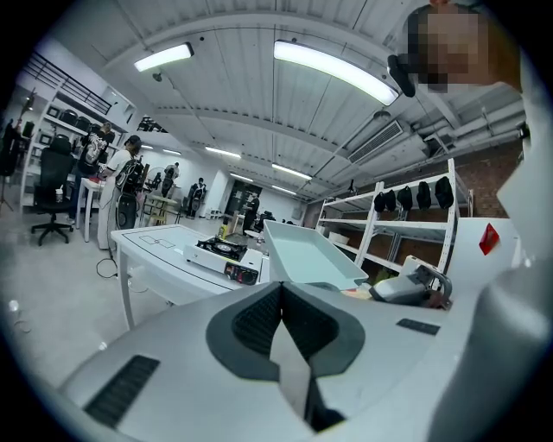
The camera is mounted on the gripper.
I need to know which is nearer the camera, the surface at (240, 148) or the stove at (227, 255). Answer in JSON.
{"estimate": "stove at (227, 255)"}
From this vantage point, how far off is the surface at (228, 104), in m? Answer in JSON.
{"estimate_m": 1.99}
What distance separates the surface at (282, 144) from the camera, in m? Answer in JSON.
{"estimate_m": 3.05}
